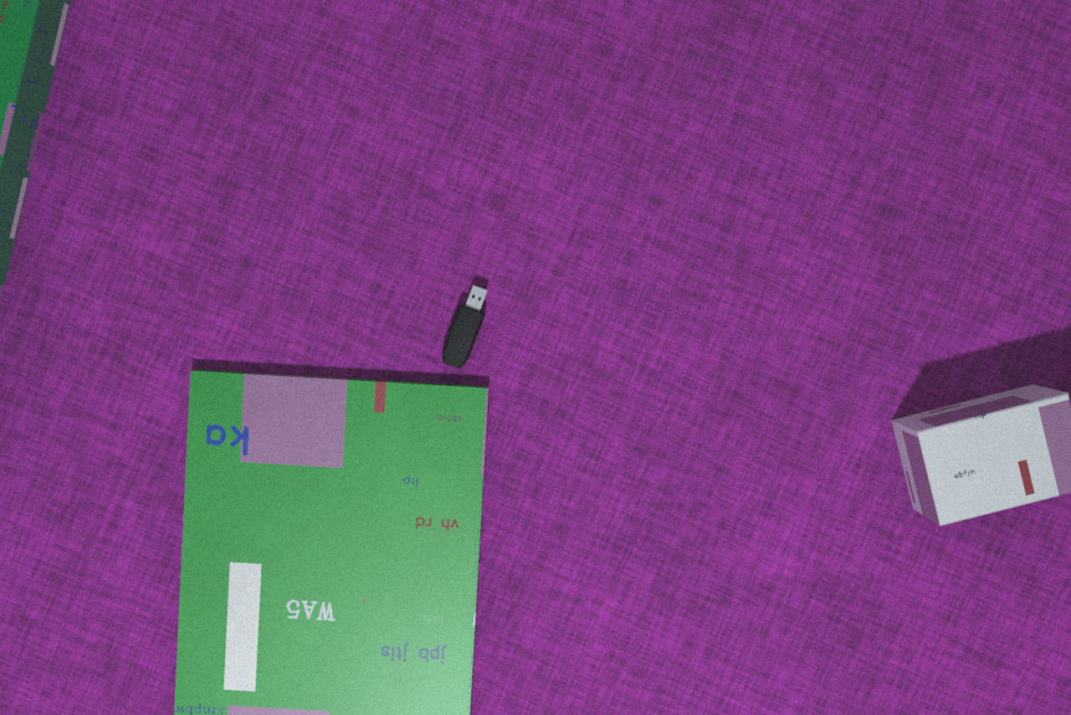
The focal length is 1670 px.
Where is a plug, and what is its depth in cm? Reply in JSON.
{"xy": [464, 329], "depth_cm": 87.1}
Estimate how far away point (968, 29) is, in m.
0.875
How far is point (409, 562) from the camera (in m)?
0.879
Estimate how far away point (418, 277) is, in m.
0.882
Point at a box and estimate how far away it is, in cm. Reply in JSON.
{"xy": [987, 453], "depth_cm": 82.7}
